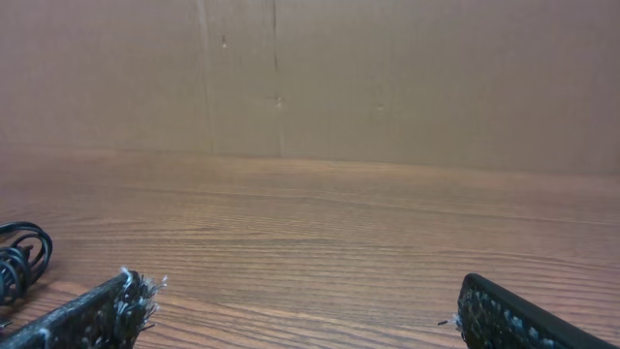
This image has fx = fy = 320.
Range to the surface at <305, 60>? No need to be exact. Depth: 57 centimetres.
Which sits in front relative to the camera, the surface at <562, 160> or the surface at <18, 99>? Closer: the surface at <562, 160>
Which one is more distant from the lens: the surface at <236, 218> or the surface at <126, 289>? I think the surface at <236, 218>.
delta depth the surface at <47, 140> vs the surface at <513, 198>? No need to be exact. 24 centimetres.
